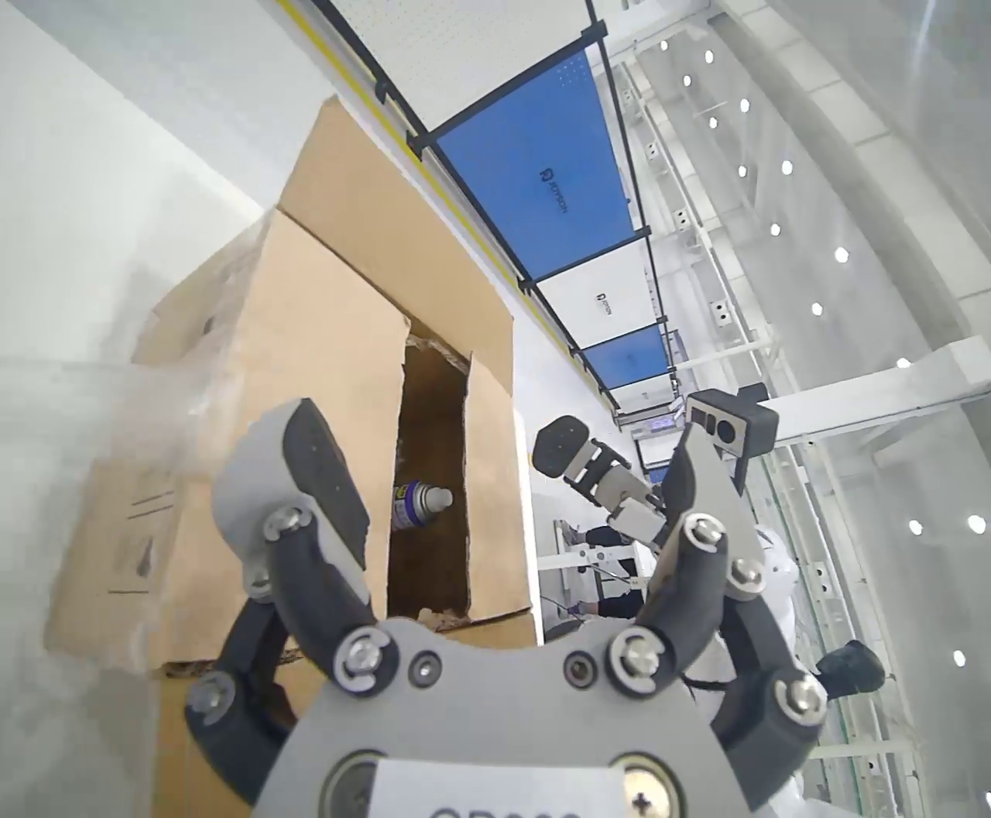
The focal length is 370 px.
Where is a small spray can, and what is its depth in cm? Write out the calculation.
Location: (419, 504)
Endpoints: (422, 483), (422, 526)
Apparent size = 526 - 483 = 43 px
Real size ~ 3.7 cm
Depth = focal length * real size / apparent size = 370 * 3.7 / 43 = 31.8 cm
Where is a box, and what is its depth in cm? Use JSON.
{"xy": [310, 364], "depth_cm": 20.7}
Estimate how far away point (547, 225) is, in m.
2.743
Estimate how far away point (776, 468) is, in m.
5.970
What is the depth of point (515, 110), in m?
2.000
